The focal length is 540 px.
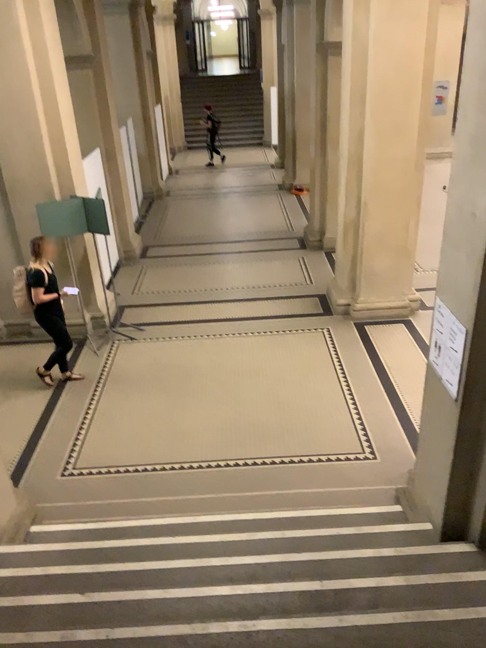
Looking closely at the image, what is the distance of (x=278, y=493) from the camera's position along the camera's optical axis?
423 centimetres

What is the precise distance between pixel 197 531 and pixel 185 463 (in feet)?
3.66

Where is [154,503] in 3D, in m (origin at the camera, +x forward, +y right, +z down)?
(4.18, -0.68, 1.45)

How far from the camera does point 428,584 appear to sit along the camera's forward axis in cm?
281

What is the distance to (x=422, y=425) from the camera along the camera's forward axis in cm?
336

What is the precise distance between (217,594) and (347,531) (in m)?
1.09

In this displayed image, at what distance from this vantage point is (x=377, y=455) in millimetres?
4609

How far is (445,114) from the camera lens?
2.82 metres

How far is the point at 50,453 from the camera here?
16.0 ft

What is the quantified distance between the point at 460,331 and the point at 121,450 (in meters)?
3.21

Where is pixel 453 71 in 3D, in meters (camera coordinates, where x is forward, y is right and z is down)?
(2.72, 1.07, -1.24)

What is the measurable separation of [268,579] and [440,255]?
2.03m

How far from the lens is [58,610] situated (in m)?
2.70

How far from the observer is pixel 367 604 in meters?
2.66

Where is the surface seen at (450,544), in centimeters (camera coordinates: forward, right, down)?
(325, 126, 137)

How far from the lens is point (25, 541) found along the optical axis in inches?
141

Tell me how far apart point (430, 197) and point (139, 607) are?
2678mm
